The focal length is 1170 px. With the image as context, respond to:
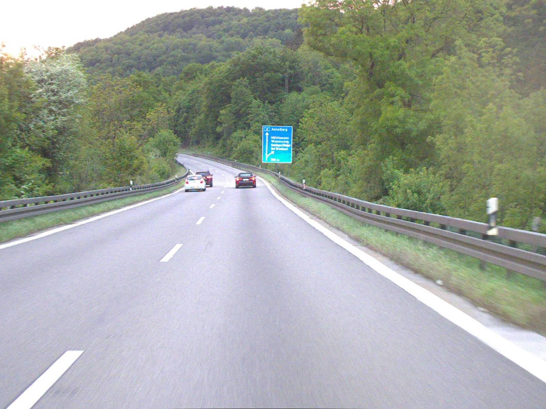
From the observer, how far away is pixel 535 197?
148 ft

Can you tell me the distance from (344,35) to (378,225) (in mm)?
46748

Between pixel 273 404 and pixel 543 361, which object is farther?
pixel 543 361

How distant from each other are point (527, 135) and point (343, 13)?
35.2 meters

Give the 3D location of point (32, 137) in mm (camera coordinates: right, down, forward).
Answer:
(-12038, -3327, 58474)

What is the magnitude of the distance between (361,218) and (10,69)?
2627 centimetres

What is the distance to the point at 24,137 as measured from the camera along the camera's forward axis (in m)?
52.6

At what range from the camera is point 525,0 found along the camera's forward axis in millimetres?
41909

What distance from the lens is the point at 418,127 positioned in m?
73.7

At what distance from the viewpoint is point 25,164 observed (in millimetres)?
51990

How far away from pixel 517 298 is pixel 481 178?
3274 cm

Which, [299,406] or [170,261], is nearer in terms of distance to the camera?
[299,406]

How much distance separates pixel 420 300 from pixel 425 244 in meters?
7.21

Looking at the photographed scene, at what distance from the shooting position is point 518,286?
50.0 ft

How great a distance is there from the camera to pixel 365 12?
75.7 m

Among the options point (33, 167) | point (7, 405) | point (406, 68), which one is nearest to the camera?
point (7, 405)

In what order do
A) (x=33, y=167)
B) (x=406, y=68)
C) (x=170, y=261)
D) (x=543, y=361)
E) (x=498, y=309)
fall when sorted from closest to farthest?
1. (x=543, y=361)
2. (x=498, y=309)
3. (x=170, y=261)
4. (x=33, y=167)
5. (x=406, y=68)

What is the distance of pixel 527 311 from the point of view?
13.2 m

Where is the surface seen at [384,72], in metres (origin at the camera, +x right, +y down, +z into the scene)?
(7.45, -8.76, 78.25)

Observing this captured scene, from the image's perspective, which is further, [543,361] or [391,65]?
[391,65]

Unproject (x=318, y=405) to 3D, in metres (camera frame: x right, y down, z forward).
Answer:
(0.32, 1.40, 8.23)

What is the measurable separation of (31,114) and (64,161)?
12.2 meters

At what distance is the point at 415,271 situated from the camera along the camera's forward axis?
20.7 meters
